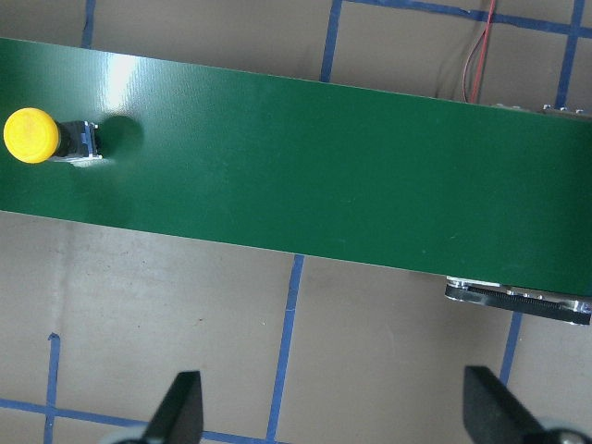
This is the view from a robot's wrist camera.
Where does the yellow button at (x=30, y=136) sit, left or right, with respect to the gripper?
left
